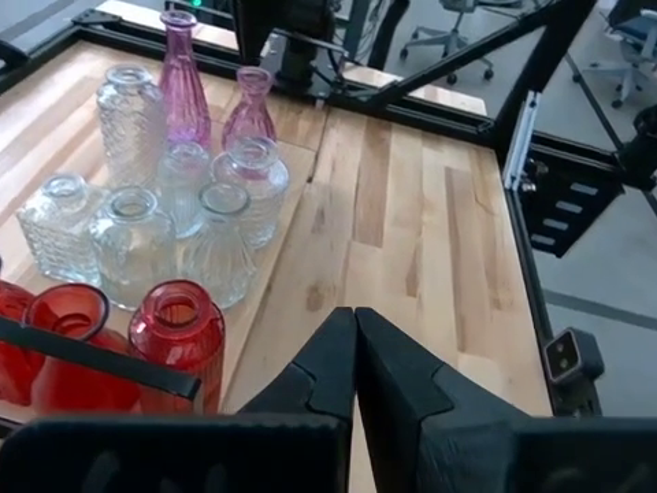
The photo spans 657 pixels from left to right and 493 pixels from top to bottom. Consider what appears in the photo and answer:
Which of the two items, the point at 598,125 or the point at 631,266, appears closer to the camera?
the point at 631,266

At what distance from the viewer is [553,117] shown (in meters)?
3.01

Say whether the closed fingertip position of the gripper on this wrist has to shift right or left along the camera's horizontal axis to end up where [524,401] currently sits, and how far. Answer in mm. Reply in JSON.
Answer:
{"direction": "right", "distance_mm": 186}

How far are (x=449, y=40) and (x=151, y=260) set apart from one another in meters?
3.25

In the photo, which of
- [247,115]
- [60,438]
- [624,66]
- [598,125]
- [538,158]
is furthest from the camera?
[624,66]

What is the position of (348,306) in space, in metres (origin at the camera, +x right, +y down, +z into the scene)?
(0.021, 0.063, 0.472)

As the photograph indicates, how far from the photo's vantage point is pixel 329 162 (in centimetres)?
64.3

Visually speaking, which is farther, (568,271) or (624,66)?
(624,66)

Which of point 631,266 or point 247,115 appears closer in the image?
point 247,115

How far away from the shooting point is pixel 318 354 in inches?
3.03

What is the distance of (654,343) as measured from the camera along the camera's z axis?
175.7cm

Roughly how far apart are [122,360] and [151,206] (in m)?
0.15

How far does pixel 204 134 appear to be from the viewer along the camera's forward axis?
0.50 metres

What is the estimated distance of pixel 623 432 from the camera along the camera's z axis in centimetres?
3.6

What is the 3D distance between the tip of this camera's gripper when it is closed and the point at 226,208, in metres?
0.22

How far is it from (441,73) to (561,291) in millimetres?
1475

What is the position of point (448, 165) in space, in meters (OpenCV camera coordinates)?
(0.188, -0.128, 0.704)

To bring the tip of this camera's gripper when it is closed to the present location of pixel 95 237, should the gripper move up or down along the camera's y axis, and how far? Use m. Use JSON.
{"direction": "up", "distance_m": 0.026}

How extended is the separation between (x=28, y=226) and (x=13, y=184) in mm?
219

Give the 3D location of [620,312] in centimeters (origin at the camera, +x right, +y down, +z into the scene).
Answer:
(120.1, 27.4, 183.4)

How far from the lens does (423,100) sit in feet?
2.60

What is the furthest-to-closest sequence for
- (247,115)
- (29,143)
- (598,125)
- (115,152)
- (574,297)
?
(598,125)
(574,297)
(29,143)
(247,115)
(115,152)

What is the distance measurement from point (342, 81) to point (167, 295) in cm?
62.2

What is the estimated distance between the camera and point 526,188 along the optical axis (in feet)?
2.61

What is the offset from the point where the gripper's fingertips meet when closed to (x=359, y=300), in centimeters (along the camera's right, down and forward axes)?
(2.5, 3.8, 37.0)

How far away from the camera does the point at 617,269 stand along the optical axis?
2.04 m

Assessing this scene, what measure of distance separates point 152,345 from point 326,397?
18.0cm
